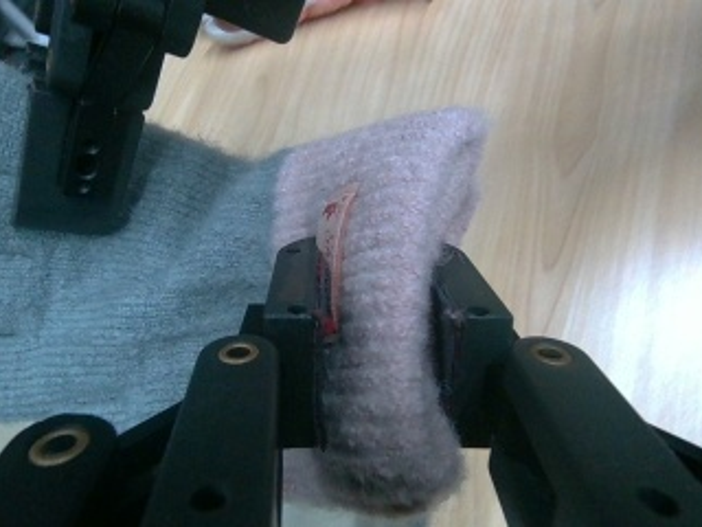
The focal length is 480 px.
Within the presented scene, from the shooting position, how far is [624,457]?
0.054m

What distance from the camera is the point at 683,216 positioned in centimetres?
25.5

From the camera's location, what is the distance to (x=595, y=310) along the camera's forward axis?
0.248 metres

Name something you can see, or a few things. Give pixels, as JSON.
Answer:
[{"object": "grey knit", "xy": [141, 286]}, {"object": "lilac cuff", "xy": [385, 187]}]

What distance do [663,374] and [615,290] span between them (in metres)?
0.044

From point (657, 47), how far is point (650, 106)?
0.143 feet

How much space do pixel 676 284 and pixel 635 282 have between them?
18 millimetres

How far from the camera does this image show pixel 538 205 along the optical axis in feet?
0.904

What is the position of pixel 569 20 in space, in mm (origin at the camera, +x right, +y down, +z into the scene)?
(142, -158, 317)

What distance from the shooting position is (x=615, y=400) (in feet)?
0.211

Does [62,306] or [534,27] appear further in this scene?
[534,27]

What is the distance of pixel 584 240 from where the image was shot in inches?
10.32

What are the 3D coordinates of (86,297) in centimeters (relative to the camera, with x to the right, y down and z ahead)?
(-7.5, 1.0, 13.1)

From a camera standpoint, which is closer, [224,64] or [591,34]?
[591,34]

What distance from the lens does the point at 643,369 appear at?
233 millimetres

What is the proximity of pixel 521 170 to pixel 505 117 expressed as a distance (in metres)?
0.040

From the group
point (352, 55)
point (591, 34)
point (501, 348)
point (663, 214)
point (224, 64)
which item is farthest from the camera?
point (224, 64)

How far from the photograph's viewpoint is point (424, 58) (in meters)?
0.335
